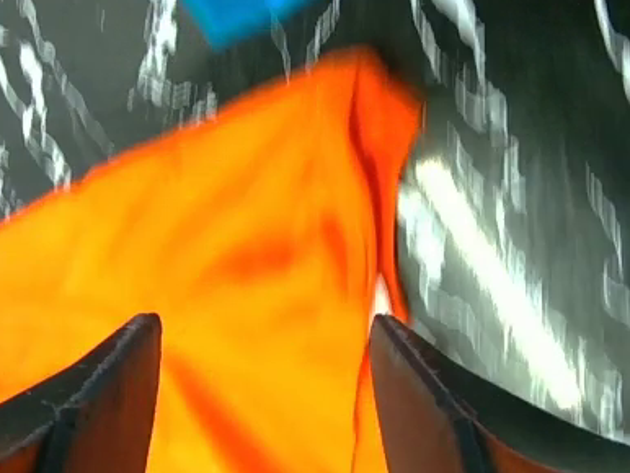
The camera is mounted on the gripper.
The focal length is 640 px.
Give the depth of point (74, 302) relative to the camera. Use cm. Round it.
39
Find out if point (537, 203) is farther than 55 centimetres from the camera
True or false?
False
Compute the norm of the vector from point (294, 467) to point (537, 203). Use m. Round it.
0.20
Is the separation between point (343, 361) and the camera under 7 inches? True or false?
False
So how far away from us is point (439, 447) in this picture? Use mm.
94
